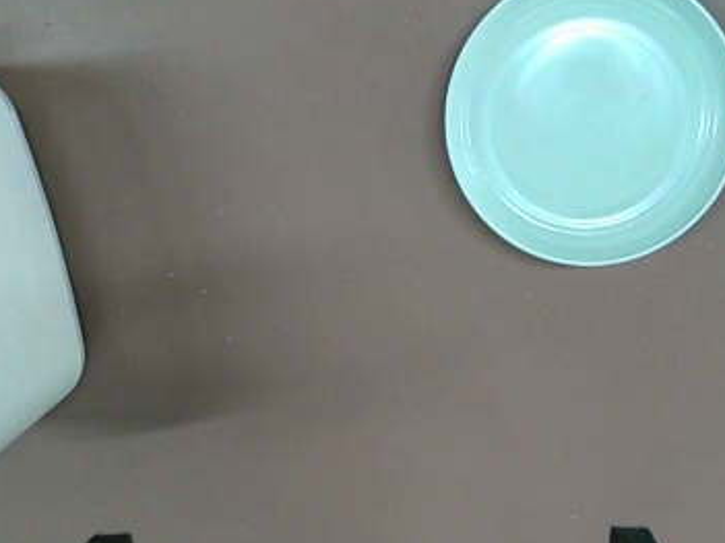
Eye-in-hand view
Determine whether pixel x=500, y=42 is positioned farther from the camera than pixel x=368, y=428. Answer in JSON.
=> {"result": false}
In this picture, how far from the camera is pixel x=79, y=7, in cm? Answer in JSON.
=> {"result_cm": 55.7}
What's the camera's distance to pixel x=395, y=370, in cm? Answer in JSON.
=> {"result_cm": 59.8}
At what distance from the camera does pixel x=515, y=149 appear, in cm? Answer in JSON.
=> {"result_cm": 54.1}
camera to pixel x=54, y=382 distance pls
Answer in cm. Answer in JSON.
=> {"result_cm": 55.7}
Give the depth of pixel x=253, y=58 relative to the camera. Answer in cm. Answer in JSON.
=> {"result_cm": 55.3}
